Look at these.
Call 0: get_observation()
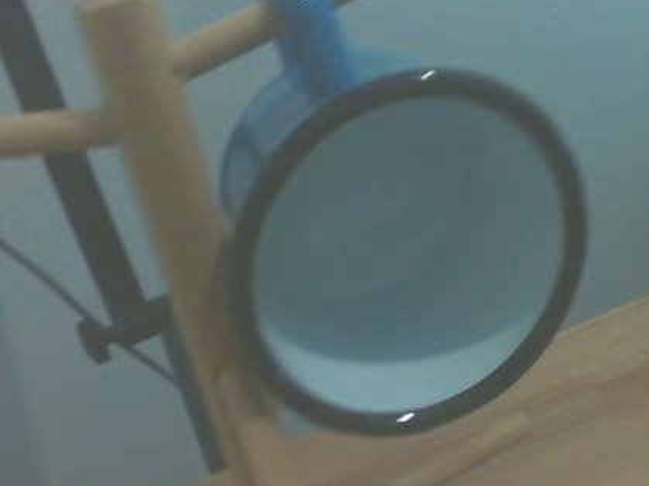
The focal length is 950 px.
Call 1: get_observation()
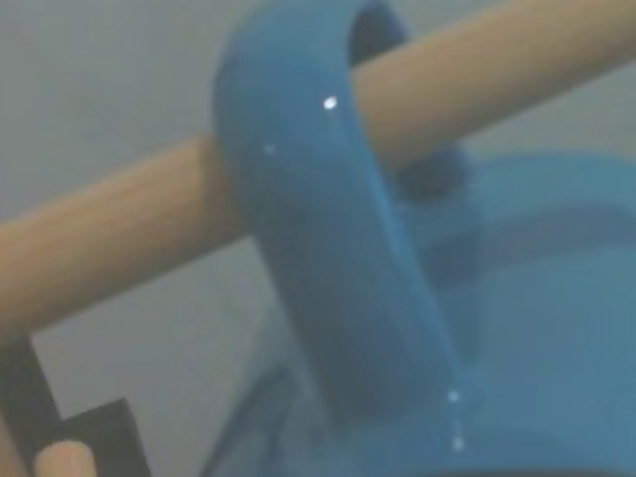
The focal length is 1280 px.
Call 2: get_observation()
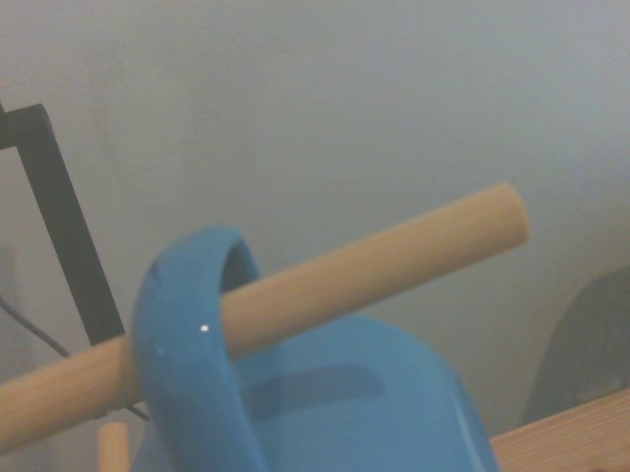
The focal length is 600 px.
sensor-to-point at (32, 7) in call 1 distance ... 0.612 m
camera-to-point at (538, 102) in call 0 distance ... 0.853 m
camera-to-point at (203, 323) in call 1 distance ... 0.708 m
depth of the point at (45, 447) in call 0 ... 0.883 m
